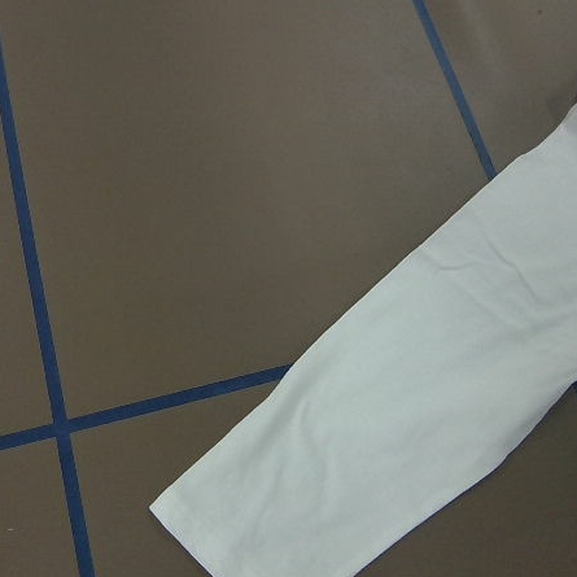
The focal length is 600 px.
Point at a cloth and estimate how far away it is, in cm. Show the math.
Pixel: (412, 397)
Opposite edges: (397, 266), (543, 414)
Size in the image = √((543 - 397)² + (414 - 266)²) = 208 px
True size ≈ 15.9 cm
Depth = focal length · true size / size in the image = 600 · 15.9 / 208 = 45.9 cm
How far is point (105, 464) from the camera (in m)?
0.44
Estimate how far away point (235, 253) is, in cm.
49.4
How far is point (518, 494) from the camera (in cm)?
45.3
